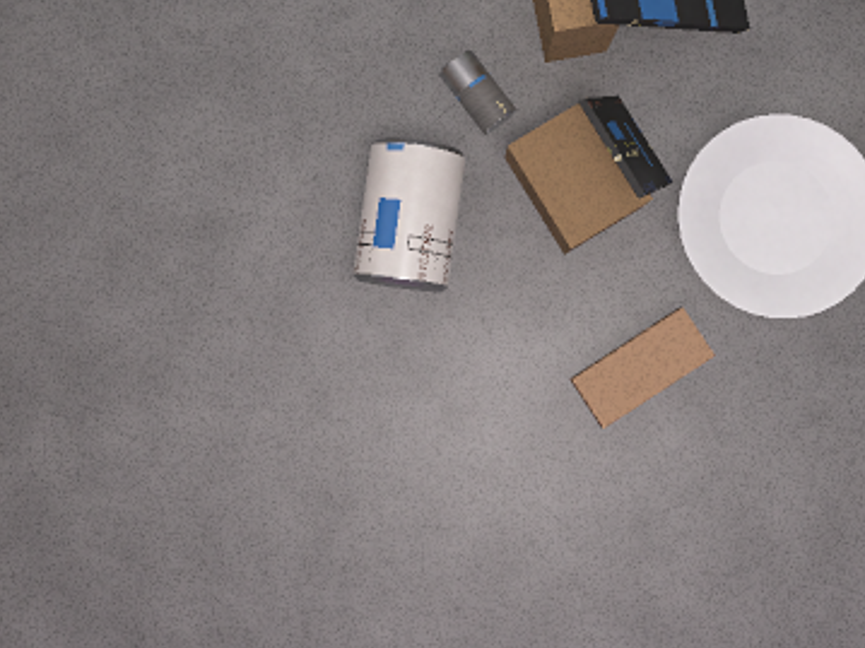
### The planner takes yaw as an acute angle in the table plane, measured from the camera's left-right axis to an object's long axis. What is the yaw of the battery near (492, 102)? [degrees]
53

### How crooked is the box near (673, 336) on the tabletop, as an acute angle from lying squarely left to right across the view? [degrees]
33

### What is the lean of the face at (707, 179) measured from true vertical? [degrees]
66

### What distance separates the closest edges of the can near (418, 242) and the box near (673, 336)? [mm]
120

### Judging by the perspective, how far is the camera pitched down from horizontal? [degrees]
88

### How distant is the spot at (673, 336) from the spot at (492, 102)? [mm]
231

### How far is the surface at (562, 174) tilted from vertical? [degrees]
90

